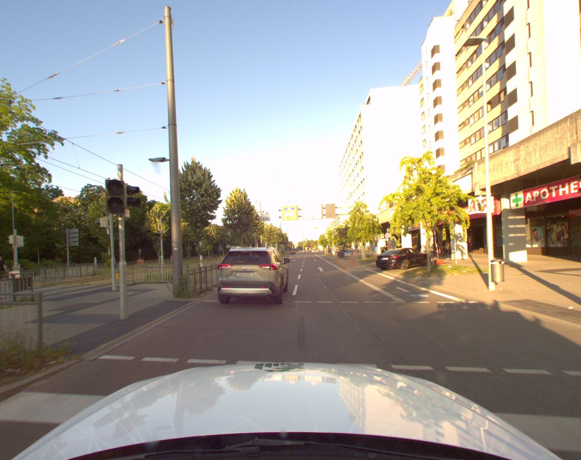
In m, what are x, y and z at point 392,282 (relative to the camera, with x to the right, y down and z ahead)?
(4.95, 2.54, 14.97)

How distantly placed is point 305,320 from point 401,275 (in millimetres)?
12216

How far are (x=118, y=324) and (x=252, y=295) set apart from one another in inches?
122

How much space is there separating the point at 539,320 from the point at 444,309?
1913 mm

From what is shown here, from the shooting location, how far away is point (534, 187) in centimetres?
2028

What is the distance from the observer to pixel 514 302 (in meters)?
8.68

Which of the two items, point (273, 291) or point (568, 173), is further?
point (568, 173)

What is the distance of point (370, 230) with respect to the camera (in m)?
38.0

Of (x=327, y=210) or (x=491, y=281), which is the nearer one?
(x=491, y=281)

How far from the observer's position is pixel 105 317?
7.20m

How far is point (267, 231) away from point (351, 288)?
45039 millimetres

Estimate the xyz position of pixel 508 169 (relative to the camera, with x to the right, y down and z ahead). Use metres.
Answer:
(12.07, -3.26, 17.69)

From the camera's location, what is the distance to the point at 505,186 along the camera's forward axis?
20.4 meters

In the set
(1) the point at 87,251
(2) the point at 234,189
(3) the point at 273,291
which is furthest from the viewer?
(1) the point at 87,251

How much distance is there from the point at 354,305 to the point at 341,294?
79.1 inches

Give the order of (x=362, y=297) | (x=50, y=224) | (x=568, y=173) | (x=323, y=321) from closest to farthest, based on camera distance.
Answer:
(x=323, y=321)
(x=362, y=297)
(x=568, y=173)
(x=50, y=224)

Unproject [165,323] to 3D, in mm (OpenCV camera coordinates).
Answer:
(-2788, 2042, 6442)

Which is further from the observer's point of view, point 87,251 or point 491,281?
point 87,251

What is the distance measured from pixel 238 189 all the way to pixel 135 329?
2291 centimetres

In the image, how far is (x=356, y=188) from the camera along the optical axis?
76.7m

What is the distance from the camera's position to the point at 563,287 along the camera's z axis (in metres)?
10.5

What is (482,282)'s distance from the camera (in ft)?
42.5

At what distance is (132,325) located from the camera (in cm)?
633
